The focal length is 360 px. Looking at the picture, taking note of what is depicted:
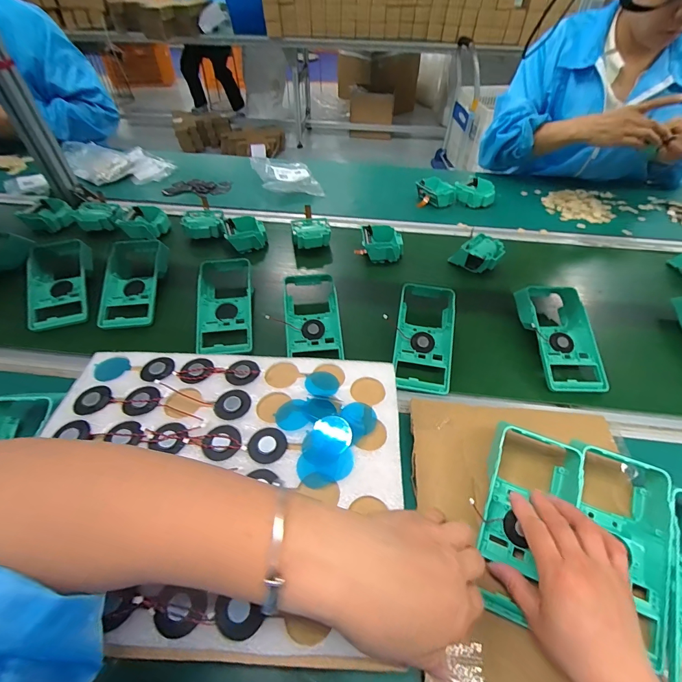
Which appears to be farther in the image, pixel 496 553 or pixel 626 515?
pixel 626 515

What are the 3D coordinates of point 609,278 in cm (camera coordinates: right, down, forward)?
(67.0, -15.6, 90.3)

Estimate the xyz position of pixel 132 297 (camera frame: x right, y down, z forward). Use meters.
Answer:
(-0.350, -0.072, 0.608)

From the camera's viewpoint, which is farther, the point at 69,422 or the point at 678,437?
the point at 678,437

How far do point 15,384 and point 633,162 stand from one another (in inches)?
54.91

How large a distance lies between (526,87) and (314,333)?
88.3 cm

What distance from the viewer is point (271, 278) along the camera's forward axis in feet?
2.36

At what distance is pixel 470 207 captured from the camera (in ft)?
2.82

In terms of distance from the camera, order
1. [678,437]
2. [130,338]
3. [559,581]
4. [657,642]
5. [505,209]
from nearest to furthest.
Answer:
[559,581], [657,642], [678,437], [130,338], [505,209]

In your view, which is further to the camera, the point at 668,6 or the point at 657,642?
the point at 668,6

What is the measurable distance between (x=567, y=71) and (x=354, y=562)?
1163mm

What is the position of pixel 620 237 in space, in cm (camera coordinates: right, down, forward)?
(60.1, -22.2, 77.8)

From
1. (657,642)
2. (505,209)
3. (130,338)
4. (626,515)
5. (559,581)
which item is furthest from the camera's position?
(505,209)

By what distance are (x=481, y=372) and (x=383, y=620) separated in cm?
50.4

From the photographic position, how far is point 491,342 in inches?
25.71

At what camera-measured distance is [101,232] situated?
31.37 inches

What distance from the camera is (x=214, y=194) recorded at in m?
0.90

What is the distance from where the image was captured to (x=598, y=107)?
845 mm

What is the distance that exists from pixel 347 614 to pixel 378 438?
17.1 centimetres

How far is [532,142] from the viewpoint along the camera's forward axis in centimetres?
87.4

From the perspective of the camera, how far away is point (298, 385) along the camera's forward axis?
1.201ft

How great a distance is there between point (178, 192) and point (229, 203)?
12.6cm

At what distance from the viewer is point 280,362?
1.278 ft
